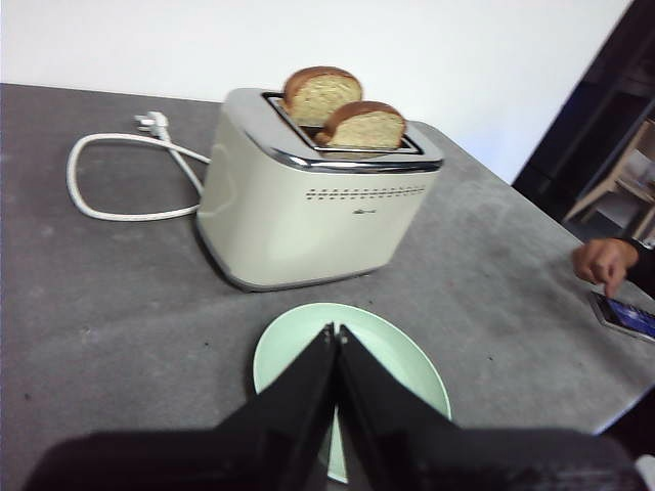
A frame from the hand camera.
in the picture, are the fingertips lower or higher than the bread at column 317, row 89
lower

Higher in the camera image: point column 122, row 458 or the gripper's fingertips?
the gripper's fingertips

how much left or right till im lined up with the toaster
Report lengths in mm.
37 left

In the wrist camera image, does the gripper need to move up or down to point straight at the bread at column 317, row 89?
up

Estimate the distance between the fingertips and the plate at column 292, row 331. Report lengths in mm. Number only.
357

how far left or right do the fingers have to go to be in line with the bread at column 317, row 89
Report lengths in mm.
18 left

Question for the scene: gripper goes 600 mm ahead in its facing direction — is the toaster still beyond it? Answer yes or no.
no

